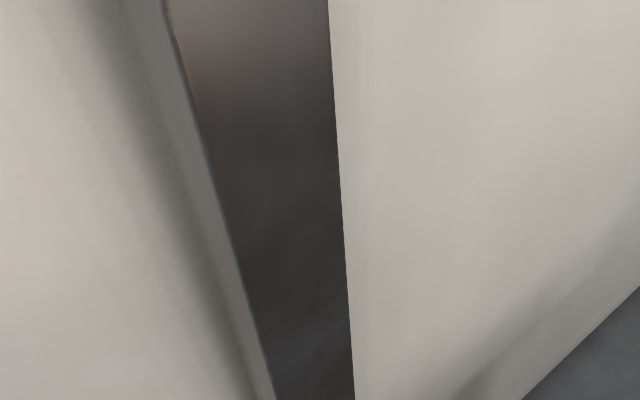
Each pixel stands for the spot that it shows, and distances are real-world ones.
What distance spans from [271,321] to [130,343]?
5.4 cm

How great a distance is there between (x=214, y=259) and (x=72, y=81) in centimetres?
7.3

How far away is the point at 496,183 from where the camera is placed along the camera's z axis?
0.928ft

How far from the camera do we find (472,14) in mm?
192

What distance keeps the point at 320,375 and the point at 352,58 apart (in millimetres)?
131

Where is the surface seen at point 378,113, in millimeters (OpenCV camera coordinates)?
(24, -35, 188)

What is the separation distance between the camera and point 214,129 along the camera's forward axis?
4.28 inches

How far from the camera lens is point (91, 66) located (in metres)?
0.116

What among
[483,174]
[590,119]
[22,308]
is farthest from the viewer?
[590,119]

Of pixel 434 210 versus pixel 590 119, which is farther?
pixel 590 119

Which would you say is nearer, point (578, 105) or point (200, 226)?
point (200, 226)

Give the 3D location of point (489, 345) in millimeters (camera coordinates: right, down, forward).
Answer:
(162, 139, 446)

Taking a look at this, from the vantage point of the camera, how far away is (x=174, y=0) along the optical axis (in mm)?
89

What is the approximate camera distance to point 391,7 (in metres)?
0.165

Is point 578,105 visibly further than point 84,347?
Yes

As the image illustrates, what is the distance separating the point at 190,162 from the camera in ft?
0.412

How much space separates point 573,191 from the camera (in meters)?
0.372

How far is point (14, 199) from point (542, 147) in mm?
284

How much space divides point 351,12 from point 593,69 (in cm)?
20.3

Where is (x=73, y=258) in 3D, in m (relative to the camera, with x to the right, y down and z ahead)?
(-0.074, 0.017, 0.139)

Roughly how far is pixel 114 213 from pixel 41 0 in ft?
0.199

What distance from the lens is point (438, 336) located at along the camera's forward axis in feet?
1.158

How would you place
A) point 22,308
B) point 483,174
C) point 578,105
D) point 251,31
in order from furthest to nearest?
point 578,105 > point 483,174 > point 22,308 > point 251,31
